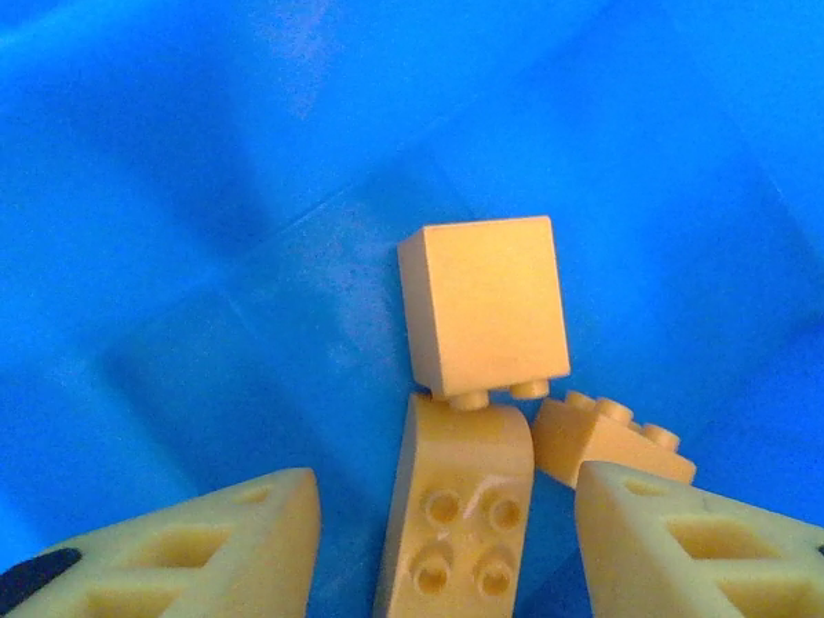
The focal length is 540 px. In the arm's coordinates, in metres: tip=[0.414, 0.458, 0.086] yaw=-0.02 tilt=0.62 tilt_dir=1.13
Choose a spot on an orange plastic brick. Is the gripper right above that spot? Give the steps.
Orange plastic brick: at (463, 480)
Going straight down, the gripper lands at: (405, 455)
Gap right in the image: about 0.013 m
Gap up in the image: about -0.006 m
Image right, in the arm's axes = (cos(yaw), sin(yaw)) = (cos(-0.02), sin(-0.02)) = (1.000, -0.020)
Image up, in the arm's axes = (-sin(yaw), cos(yaw)) = (0.020, 1.000)
Move = gap right * image right + gap up * image up = 0.013 * (1.000, -0.020) + (-0.006) * (0.020, 1.000) = (0.013, -0.006) m
Goal = tip + move = (0.414, 0.458) + (0.013, -0.006) = (0.427, 0.452) m
Distance to move = sqrt(0.013^2 + (-0.006)^2) = 0.014 m
Lined up (within 0.02 m)? 0.014 < 0.02, so yes
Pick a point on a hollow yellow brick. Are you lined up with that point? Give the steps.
Hollow yellow brick: at (478, 280)
Going straight down, the gripper lands at: (405, 455)
Gap right in the image: about 0.014 m
Gap up in the image: about 0.040 m
Image right, in the arm's axes = (cos(yaw), sin(yaw)) = (cos(-0.02), sin(-0.02)) = (1.000, -0.020)
Image up, in the arm's axes = (-sin(yaw), cos(yaw)) = (0.020, 1.000)
Move = gap right * image right + gap up * image up = 0.014 * (1.000, -0.020) + 0.040 * (0.020, 1.000) = (0.015, 0.040) m
Goal = tip + move = (0.414, 0.458) + (0.015, 0.040) = (0.429, 0.498) m
Distance to move = sqrt(0.015^2 + 0.040^2) = 0.043 m
Lined up (within 0.02 m)? 0.043 >= 0.02, so no
